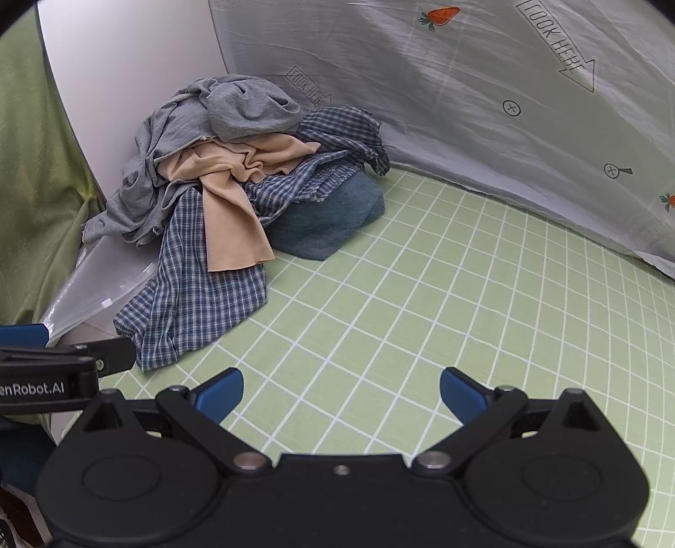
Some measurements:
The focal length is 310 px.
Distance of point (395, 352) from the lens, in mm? 308 millimeters.
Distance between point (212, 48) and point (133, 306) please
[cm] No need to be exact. 58 centimeters.
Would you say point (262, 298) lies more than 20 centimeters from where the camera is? Yes.
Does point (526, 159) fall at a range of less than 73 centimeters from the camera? Yes.
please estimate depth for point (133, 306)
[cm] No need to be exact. 31 centimeters.
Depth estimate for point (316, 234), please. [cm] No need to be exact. 40 centimeters.
